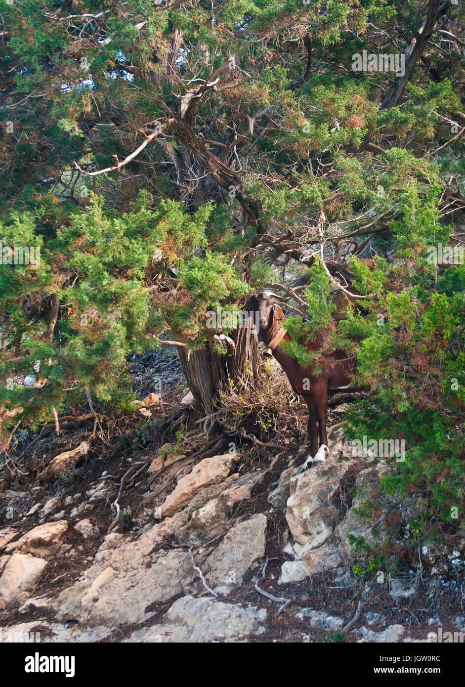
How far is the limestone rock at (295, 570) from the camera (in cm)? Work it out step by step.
Edges: (280, 572), (309, 572)
Actual span ≈ 29.1 cm
Span in the image = 309 − 280 = 29 px
Focal length ≈ 510 px
Distance = focal length × actual span ÷ span in the image = 510 × 29.1 ÷ 29 = 511.8 cm
